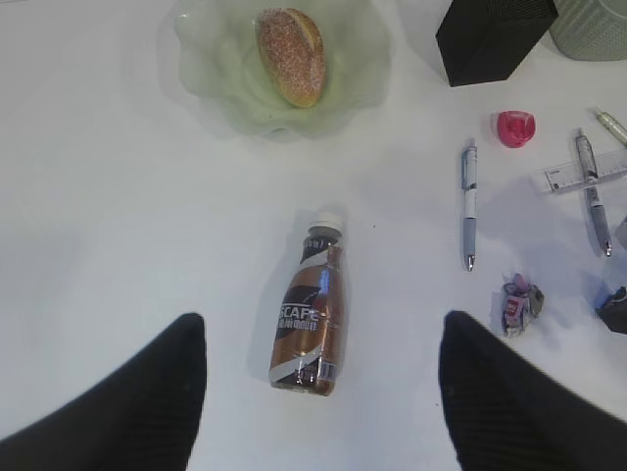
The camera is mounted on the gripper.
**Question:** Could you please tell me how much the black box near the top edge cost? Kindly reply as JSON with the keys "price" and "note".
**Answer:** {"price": null, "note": "The photo doesn't show what the black box cost, so I can't tell."}

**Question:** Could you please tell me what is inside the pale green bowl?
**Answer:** A brown, bread-like item

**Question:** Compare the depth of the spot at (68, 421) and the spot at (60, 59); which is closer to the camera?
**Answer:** the spot at (68, 421)

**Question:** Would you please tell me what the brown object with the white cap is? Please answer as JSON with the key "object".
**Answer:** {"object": "bottle"}

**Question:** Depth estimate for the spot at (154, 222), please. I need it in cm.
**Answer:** approx. 47.9 cm

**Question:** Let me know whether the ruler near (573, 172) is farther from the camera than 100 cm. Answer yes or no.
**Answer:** no

